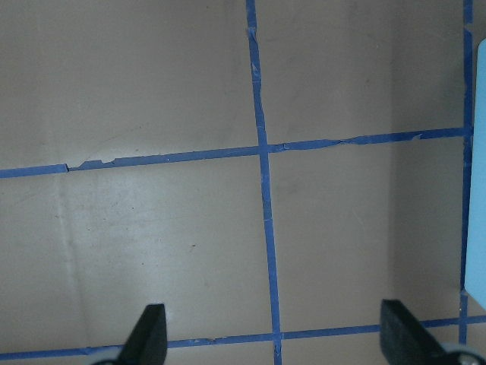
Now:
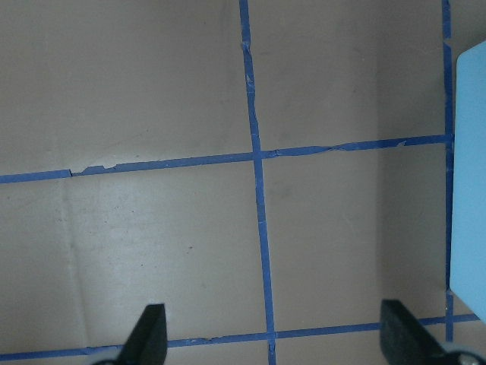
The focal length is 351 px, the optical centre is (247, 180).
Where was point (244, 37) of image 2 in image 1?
[250, 23]
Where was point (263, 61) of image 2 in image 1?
[269, 49]
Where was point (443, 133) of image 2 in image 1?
[461, 126]
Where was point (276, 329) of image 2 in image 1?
[282, 330]
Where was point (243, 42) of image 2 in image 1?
[248, 28]
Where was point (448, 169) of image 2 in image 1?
[466, 164]
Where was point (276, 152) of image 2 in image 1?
[283, 146]
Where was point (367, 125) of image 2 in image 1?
[381, 117]
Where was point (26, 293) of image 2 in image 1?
[24, 291]
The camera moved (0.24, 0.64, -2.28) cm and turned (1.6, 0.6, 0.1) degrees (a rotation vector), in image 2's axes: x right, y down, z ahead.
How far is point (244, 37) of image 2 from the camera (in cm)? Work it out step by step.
In image 1: (250, 23)
Lens distortion: small
With the camera's turn undone = (250, 23) rotated by (-1.6, -0.6, -0.1) degrees = (246, 35)
Disparity in x = 246 − 244 = 2 px, too small to triangulate
Depth ≈ 41.3 cm
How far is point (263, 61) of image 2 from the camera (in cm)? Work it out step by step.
In image 1: (269, 49)
Lens distortion: small
With the camera's turn undone = (269, 49) rotated by (-1.6, -0.6, -0.1) degrees = (265, 60)
Disparity in x = 265 − 263 = 2 px, too small to triangulate
Depth ≈ 41.7 cm
